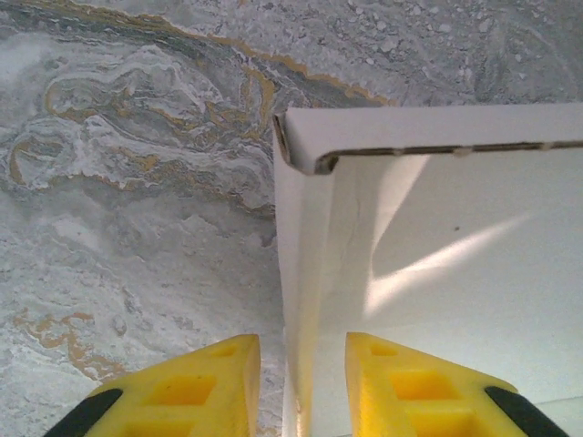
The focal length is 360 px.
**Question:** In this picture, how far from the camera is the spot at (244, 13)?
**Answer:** Around 12.6 centimeters.

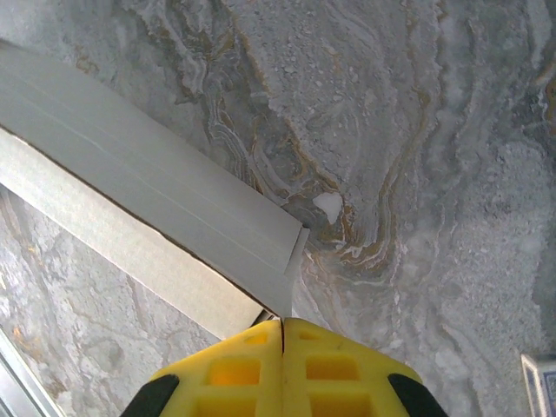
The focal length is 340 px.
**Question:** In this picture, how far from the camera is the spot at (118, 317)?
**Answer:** Around 27.3 centimeters.

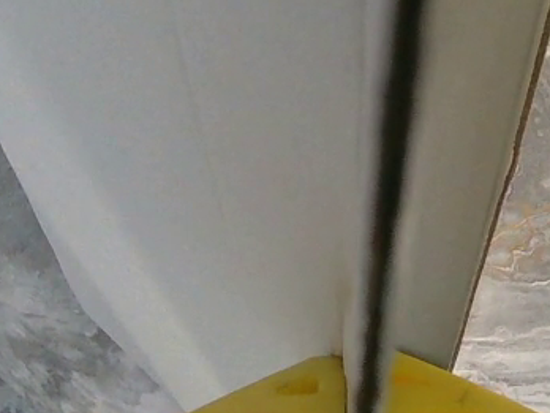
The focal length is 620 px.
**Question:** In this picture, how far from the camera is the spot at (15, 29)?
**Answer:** Around 17.4 centimeters.

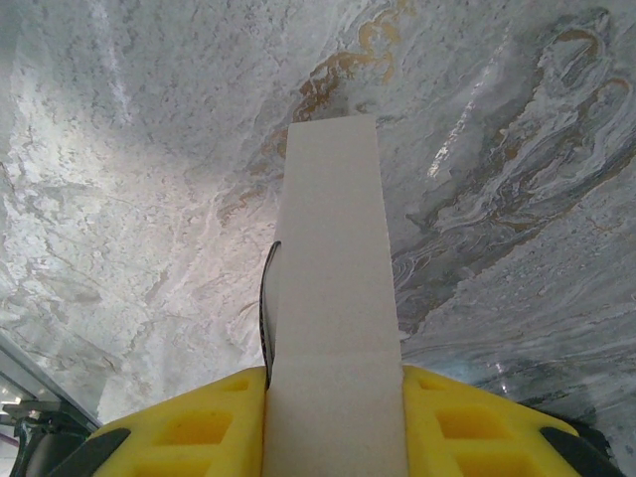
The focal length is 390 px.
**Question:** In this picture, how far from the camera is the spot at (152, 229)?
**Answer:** Around 19.4 centimeters.

